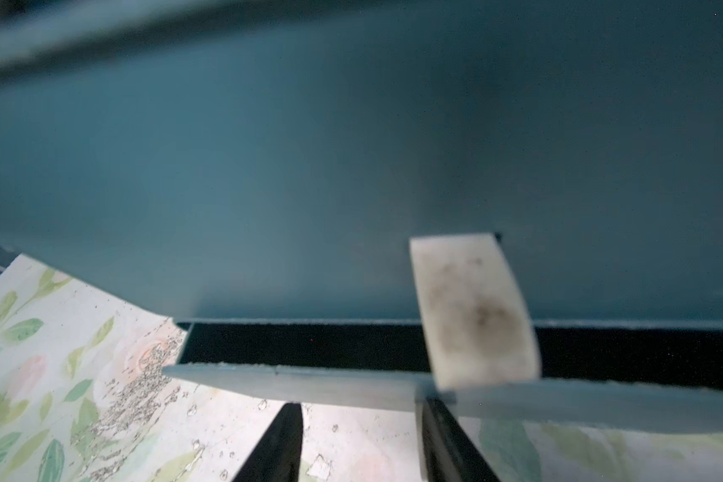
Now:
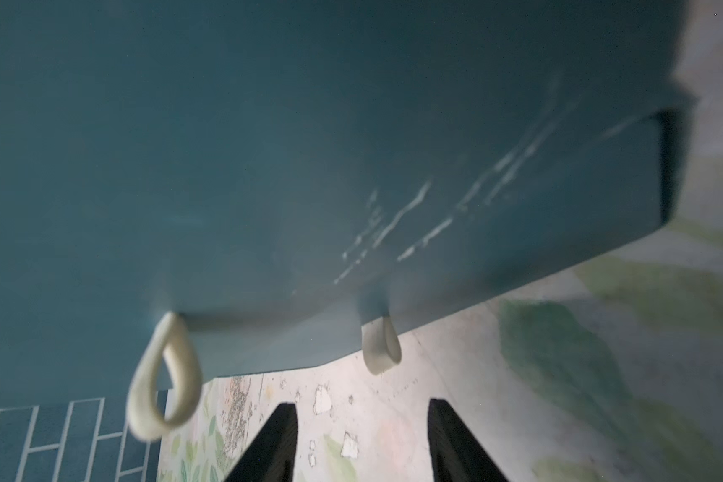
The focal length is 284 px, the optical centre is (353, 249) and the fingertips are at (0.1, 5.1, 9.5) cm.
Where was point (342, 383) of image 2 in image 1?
[328, 411]
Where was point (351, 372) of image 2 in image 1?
[343, 405]
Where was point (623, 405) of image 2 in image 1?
out of view
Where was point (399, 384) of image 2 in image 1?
[391, 431]
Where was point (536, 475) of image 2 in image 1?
out of view
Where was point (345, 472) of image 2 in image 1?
out of view
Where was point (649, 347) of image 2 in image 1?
[556, 462]
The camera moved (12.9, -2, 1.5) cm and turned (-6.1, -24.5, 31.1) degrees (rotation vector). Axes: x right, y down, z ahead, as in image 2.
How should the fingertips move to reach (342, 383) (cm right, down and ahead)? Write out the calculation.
In image 1: (328, 411)
Lens distortion: small
With the camera's turn undone = (328, 411) rotated by (6.1, 24.5, -31.1) degrees = (534, 346)
Shift in x = 534 - 342 = 192 px
Pixels from centre = 534 - 353 = 181 px
Depth = (focal length · move right - pixels from centre · move ahead) / shift = (284 · 12.9 - 181 · 1.5) / 192 = (3663.6 - 271.5) / 192 = 3392.1 / 192 = 17.7 cm
Right of the camera ≈ -0.7 cm
Down from the camera ≈ 7.8 cm
From the fingertips = (right, down, depth) - fingertips = (-0.7, 7.8, 17.7) - (0.1, 5.1, 9.5) = (-0.8, 2.7, 8.2) cm
Between the fingers? no
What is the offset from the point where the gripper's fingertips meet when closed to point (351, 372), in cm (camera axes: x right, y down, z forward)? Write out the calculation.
In image 1: (343, 405)
Lens distortion: small
With the camera's turn undone = (343, 405) rotated by (6.1, 24.5, -31.1) degrees = (547, 335)
Shift in x = 547 - 351 = 196 px
Pixels from centre = 547 - 353 = 194 px
Depth = (focal length · move right - pixels from centre · move ahead) / shift = (284 · 12.9 - 194 · 1.5) / 196 = (3663.6 - 291) / 196 = 3372.6 / 196 = 17.2 cm
Right of the camera ≈ -0.1 cm
Down from the camera ≈ 6.9 cm
From the fingertips = (right, down, depth) - fingertips = (-0.1, 6.9, 17.2) - (0.1, 5.1, 9.5) = (-0.2, 1.8, 7.7) cm
Between the fingers? no
